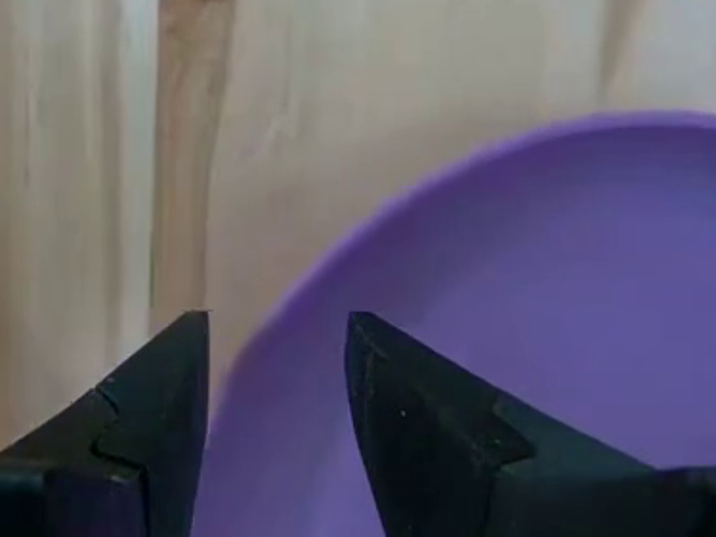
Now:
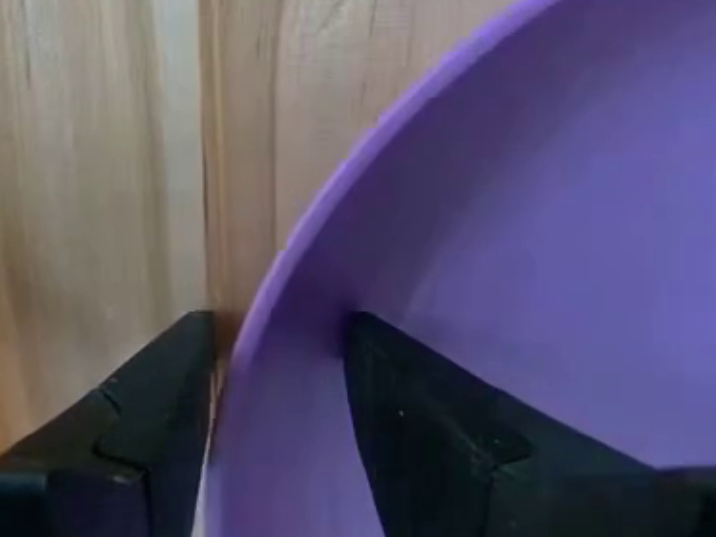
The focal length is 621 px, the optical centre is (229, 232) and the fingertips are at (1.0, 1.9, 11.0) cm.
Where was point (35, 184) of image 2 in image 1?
[22, 258]
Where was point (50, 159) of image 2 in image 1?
[36, 239]
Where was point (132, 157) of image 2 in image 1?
[99, 239]
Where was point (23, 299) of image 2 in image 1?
[4, 349]
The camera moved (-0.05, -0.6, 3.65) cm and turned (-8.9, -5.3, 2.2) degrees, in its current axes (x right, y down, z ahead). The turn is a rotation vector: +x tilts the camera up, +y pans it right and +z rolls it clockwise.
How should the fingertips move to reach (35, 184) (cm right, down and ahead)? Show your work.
In image 1: (22, 258)
Lens distortion: small
With the camera's turn undone = (22, 258) rotated by (8.9, 5.3, -2.2) degrees = (83, 168)
Disparity in x = 83 − 35 = 48 px
Pixels from centre = 83 − 229 = -146 px
Depth = (focal length × move right − pixels from centre × move ahead) ÷ disparity = (621 × (-0.05) − (-146) × 3.65) ÷ 48 = (-31.05 − (-532.9)) ÷ 48 = 501.85 ÷ 48 = 10.5 cm
Right of the camera = (x − centre x) × depth ÷ focal length = (35 − 229) × 10.5 ÷ 621 = -3.3 cm
Down from the camera = (y − centre y) × depth ÷ focal length = (184 − 232) × 10.5 ÷ 621 = -0.8 cm
Offset = (right, down, depth) − fingertips = (-3.3, -0.8, 10.5) − (1.0, 1.9, 11.0) = (-4.3, -2.7, -0.5) cm
Between the fingers? no
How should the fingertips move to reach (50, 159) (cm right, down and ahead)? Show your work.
In image 1: (36, 239)
Lens distortion: small
With the camera's turn undone = (36, 239) rotated by (8.9, 5.3, -2.2) degrees = (95, 149)
Disparity in x = 95 − 50 = 45 px
Pixels from centre = 95 − 229 = -134 px
Depth = (focal length × move right − pixels from centre × move ahead) ÷ disparity = (621 × (-0.05) − (-134) × 3.65) ÷ 45 = (-31.05 − (-489.1)) ÷ 45 = 458.05 ÷ 45 = 10.2 cm
Right of the camera = (x − centre x) × depth ÷ focal length = (50 − 229) × 10.2 ÷ 621 = -2.9 cm
Down from the camera = (y − centre y) × depth ÷ focal length = (159 − 232) × 10.2 ÷ 621 = -1.2 cm
Offset = (right, down, depth) − fingertips = (-2.9, -1.2, 10.2) − (1.0, 1.9, 11.0) = (-3.9, -3.1, -0.8) cm
Between the fingers? no
